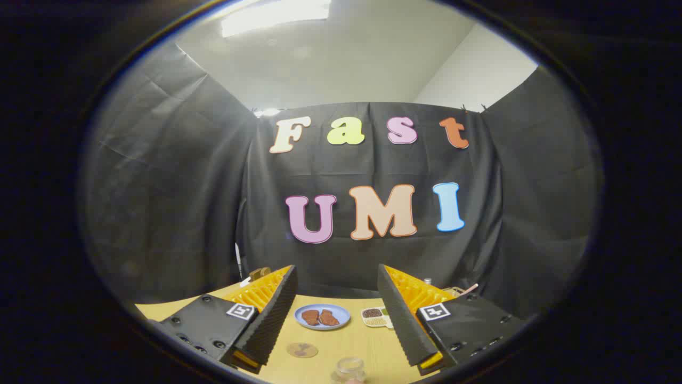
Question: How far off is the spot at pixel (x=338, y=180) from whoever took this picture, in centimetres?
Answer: The depth is 94.2 centimetres.

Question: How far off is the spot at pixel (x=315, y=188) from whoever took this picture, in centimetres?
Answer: The depth is 96.6 centimetres.

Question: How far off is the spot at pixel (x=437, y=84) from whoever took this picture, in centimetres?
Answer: The depth is 136.3 centimetres.

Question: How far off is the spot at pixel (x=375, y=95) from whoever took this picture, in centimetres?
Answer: The depth is 207.4 centimetres.

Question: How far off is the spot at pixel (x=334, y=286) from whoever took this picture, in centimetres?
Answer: The depth is 85.7 centimetres.

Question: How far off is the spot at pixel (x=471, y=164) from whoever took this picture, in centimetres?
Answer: The depth is 78.1 centimetres.

